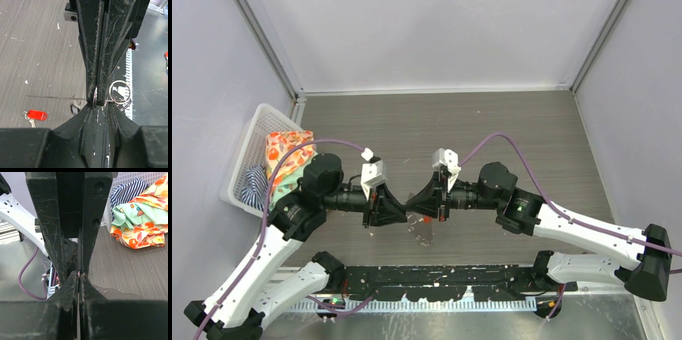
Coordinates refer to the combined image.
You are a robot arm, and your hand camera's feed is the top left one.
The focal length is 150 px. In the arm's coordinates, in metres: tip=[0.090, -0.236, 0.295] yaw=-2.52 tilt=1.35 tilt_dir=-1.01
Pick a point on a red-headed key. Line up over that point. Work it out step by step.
Red-headed key: pixel (36, 114)
Where the gripper would land: (72, 139)
Gap right in the picture ~ -0.096 m
Gap up in the picture ~ 0.054 m
Picture right, in the arm's axes = (cos(yaw), sin(yaw)) = (cos(-2.52), sin(-2.52)) = (-0.813, -0.582)
Picture up, in the arm's axes = (-sin(yaw), cos(yaw)) = (0.582, -0.813)
Move = gap right * picture right + gap up * picture up = -0.096 * (-0.813, -0.582) + 0.054 * (0.582, -0.813) = (0.109, 0.012) m
Goal = tip + move = (0.090, -0.236) + (0.109, 0.012) = (0.199, -0.224) m
Distance to move = sqrt(0.109**2 + 0.012**2) = 0.110 m
Lined up before moving (within 0.02 m)? 0.110 >= 0.02, so no
